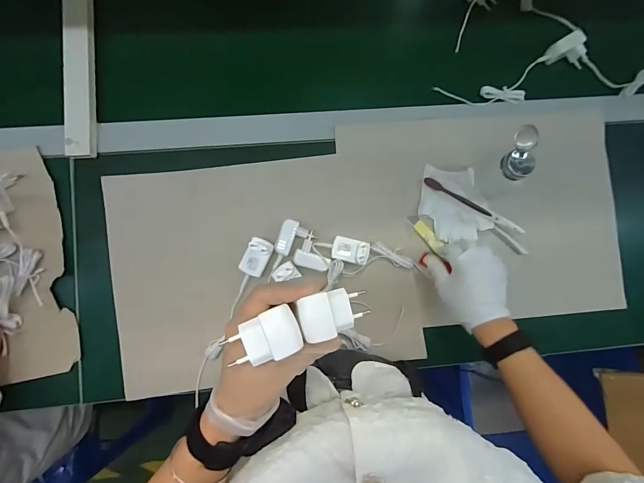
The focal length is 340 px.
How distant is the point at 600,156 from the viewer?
1.975 feet

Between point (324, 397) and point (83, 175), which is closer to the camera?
point (324, 397)

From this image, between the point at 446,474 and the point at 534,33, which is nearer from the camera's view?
the point at 446,474

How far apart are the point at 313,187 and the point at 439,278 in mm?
312

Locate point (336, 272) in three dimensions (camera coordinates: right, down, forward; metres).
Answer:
(0.022, 0.048, 0.530)

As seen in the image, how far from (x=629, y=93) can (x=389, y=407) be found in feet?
2.382

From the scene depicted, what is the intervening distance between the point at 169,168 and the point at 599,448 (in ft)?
2.259

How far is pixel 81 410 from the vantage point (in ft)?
2.362

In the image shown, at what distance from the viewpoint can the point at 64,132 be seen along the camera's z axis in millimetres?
545

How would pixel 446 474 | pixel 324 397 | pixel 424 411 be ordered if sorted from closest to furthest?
pixel 446 474, pixel 424 411, pixel 324 397

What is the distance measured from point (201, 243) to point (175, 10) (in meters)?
0.396

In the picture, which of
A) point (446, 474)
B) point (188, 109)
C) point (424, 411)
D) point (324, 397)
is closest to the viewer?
point (446, 474)

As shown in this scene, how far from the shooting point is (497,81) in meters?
0.602

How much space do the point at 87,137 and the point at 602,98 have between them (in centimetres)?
90.5

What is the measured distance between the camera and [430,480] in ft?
0.757

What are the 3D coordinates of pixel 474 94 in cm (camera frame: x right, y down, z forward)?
(27.2, -26.3, 60.2)

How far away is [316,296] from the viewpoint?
27.8 centimetres

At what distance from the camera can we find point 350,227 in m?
0.681

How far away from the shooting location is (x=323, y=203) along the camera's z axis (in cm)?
68.9

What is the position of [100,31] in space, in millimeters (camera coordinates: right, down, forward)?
(-368, -349, 558)

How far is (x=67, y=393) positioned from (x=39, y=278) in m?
0.185

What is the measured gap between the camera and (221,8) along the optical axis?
0.591 meters

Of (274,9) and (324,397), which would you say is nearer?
(324,397)
